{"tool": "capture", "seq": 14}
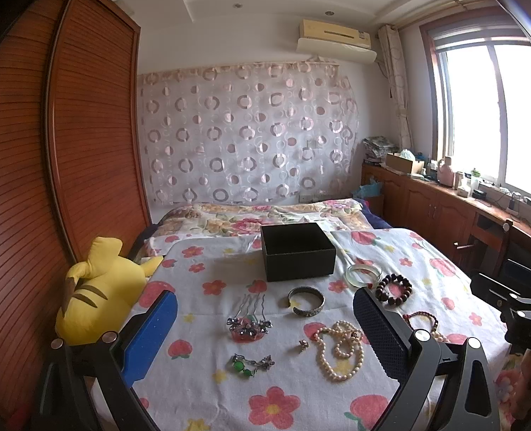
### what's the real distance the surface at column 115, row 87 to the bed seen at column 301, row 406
1371 millimeters.

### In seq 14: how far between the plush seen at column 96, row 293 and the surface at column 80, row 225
343 millimeters.

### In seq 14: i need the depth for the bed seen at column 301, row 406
162 millimeters.

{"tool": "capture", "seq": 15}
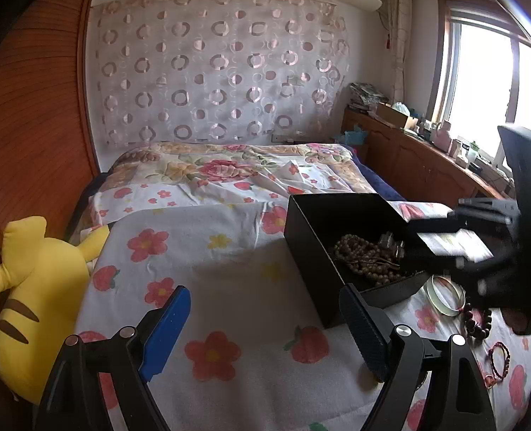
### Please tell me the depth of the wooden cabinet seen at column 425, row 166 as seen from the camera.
1204 millimeters.

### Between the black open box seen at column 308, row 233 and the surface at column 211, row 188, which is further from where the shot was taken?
The surface at column 211, row 188.

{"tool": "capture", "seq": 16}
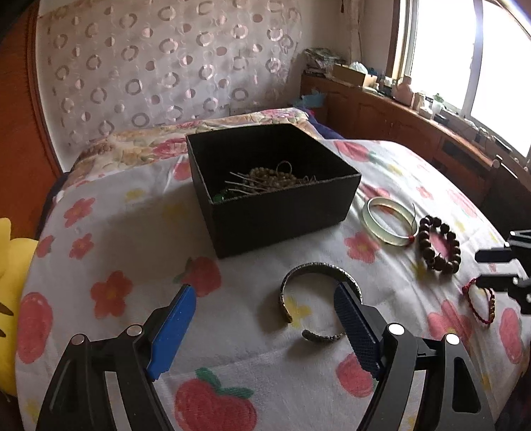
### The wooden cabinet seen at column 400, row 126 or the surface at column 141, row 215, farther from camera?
The wooden cabinet seen at column 400, row 126.

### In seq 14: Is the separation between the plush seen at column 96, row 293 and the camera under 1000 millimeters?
Yes.

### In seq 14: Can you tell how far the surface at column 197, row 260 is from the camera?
455 millimeters.

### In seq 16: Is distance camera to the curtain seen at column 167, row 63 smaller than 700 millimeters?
No.

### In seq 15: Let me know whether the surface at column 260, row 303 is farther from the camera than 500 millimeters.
No.

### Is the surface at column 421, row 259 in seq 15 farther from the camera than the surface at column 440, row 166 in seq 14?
No.

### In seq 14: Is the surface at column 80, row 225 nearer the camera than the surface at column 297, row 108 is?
Yes.

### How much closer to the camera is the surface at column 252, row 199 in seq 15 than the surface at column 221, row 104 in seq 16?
1055 millimeters.

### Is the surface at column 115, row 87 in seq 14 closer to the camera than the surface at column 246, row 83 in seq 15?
Yes.

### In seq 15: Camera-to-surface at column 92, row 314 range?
144 millimeters.

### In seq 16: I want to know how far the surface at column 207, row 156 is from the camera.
229 millimeters.

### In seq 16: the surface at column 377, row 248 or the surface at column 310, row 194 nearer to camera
The surface at column 310, row 194.

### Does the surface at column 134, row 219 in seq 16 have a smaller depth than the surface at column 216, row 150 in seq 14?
Yes.

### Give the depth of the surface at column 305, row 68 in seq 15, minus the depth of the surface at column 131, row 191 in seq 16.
1389 millimeters.

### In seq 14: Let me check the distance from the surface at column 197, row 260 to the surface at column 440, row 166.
1903 millimeters.

